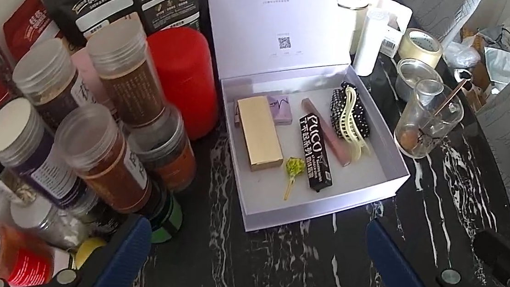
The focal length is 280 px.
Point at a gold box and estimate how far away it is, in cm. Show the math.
Position in the image: (260, 133)
Opposite edges: (251, 96), (268, 167)
Size in the image = √((268 - 251)² + (167 - 96)²) = 73 px
Actual size ≈ 10.5 cm
Distance from the camera = focal length × actual size / size in the image = 280 × 10.5 / 73 = 40.3 cm
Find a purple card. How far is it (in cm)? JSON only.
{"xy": [280, 110], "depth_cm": 44.5}
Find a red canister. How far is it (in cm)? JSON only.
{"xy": [182, 85], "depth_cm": 33.6}
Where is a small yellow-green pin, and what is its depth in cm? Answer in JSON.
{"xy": [293, 169], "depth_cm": 37.9}
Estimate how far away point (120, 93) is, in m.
0.250
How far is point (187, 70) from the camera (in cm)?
32.8
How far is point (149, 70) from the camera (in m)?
0.258
